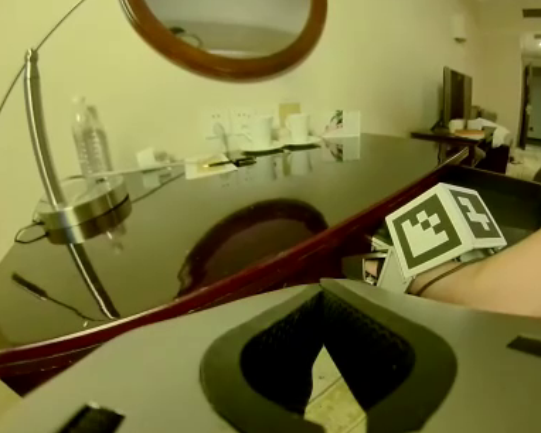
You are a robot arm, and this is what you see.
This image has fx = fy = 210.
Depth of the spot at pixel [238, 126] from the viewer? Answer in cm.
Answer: 70.2 cm from the camera.
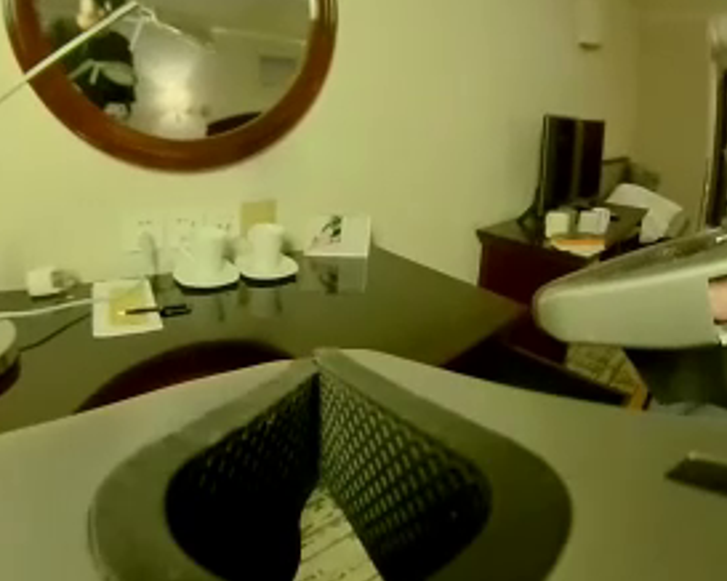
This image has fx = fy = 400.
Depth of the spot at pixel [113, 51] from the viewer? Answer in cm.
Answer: 61.4 cm from the camera.
